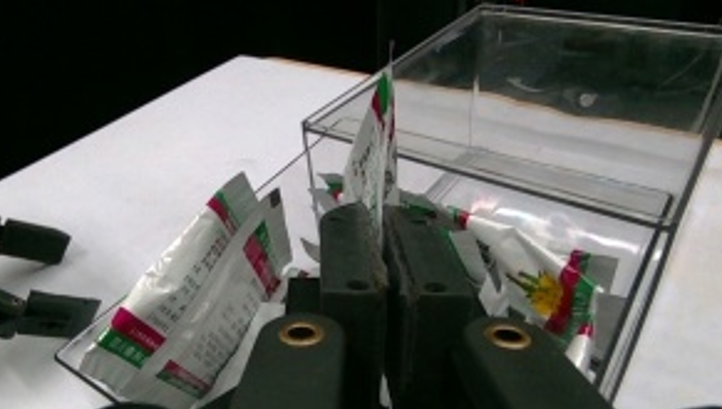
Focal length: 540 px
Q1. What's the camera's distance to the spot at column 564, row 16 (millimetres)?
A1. 340 millimetres

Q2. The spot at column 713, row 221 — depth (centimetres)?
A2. 34.5 centimetres

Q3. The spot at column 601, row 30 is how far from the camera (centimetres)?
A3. 33.1 centimetres

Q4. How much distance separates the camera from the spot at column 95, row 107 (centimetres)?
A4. 113.8 centimetres

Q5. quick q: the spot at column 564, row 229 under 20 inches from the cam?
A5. Yep

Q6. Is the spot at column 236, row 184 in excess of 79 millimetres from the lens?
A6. Yep

